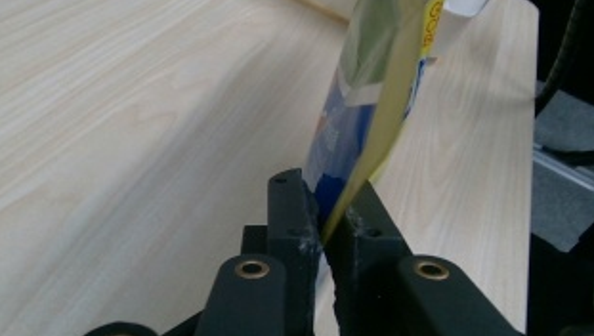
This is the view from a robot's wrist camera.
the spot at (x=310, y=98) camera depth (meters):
0.30
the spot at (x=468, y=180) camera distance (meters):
0.29
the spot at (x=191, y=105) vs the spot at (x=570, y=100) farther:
spot at (x=570, y=100)
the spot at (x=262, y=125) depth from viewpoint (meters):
0.27
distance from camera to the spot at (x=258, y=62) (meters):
0.31
